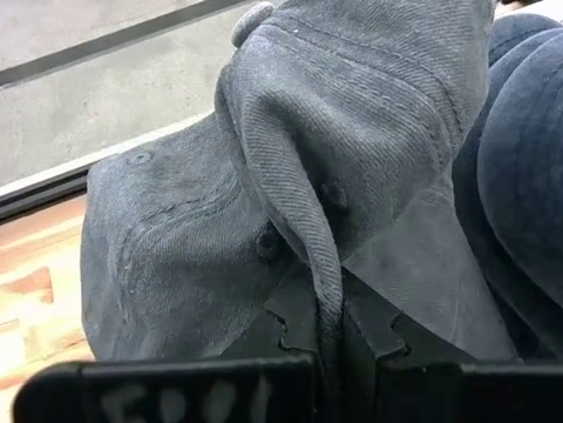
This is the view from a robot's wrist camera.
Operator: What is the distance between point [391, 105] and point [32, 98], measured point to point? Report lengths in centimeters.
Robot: It's about 159cm.
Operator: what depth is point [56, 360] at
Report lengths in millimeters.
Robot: Looks like 336mm.
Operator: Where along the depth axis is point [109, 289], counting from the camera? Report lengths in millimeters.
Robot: It's roughly 127mm from the lens.
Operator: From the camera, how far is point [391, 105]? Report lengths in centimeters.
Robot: I'd estimate 10cm.
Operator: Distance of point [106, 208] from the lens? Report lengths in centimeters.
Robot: 13cm.
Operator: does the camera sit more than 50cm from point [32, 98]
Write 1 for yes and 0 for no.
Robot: 1
